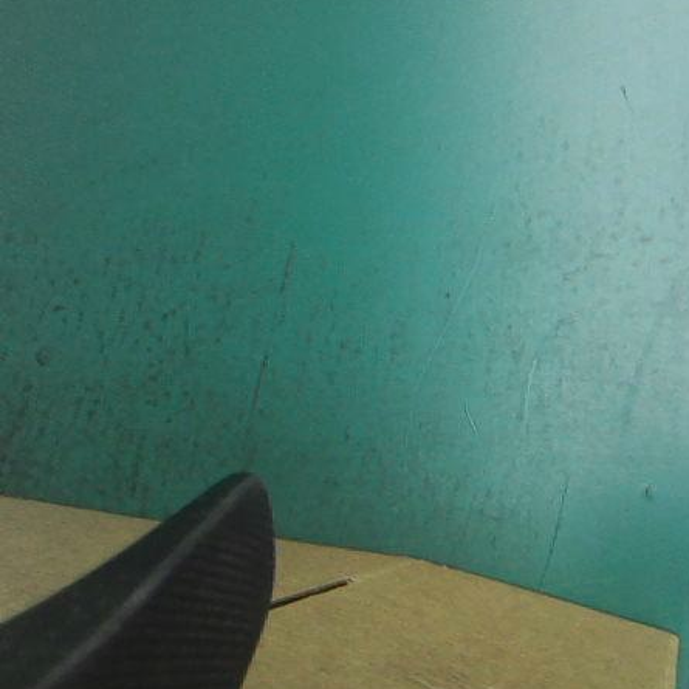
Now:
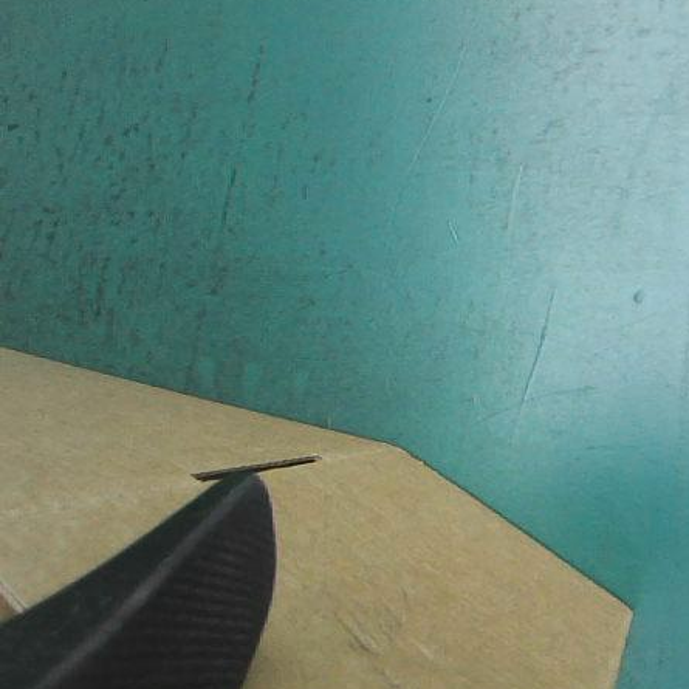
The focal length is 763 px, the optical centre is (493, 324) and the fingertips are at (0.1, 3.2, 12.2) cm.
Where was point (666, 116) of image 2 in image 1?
[669, 318]
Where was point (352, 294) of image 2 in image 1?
[374, 478]
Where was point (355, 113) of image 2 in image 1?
[379, 306]
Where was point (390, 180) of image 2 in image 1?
[412, 369]
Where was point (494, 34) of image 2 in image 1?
[508, 237]
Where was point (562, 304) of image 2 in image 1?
[576, 495]
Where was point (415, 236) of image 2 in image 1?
[435, 423]
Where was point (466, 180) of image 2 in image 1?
[483, 371]
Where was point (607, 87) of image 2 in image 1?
[614, 289]
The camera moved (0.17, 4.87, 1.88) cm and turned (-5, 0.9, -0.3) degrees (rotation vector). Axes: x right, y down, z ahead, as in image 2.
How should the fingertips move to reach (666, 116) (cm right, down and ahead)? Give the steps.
Same point in image 1: (669, 318)
Lens distortion: small
Corrected for the turn = (669, 318) rotated by (5, -0.9, 0.3) degrees = (657, 252)
Shift in y = 252 - 116 = 136 px
Pixels from centre = 252 - 324 = -72 px
Depth = (focal length * move down - pixels from centre * move ahead) / shift = (763 * 4.87 - (-72) * 1.88) / 136 = (3715.81 - (-135.36)) / 136 = 3851.17 / 136 = 28.3 cm
Right of the camera = (x - centre x) * depth / focal length = (666 - 493) * 28.3 / 763 = 6.4 cm
Down from the camera = (y - centre y) * depth / focal length = (116 - 324) * 28.3 / 763 = -7.7 cm
Offset = (right, down, depth) - fingertips = (6.4, -7.7, 28.3) - (0.1, 3.2, 12.2) = (6.3, -10.9, 16.1) cm
Between the fingers? no
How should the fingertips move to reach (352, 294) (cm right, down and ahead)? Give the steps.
Same point in image 1: (374, 478)
Lens distortion: small
Corrected for the turn = (374, 478) rotated by (5, -0.9, 0.3) degrees = (363, 409)
Shift in y = 409 - 294 = 115 px
Pixels from centre = 409 - 324 = 85 px
Depth = (focal length * move down - pixels from centre * move ahead) / shift = (763 * 4.87 - 85 * 1.88) / 115 = (3715.81 - 159.8) / 115 = 3556.01 / 115 = 30.9 cm
Right of the camera = (x - centre x) * depth / focal length = (352 - 493) * 30.9 / 763 = -5.7 cm
Down from the camera = (y - centre y) * depth / focal length = (294 - 324) * 30.9 / 763 = -1.2 cm
Offset = (right, down, depth) - fingertips = (-5.7, -1.2, 30.9) - (0.1, 3.2, 12.2) = (-5.8, -4.4, 18.7) cm
Between the fingers? no
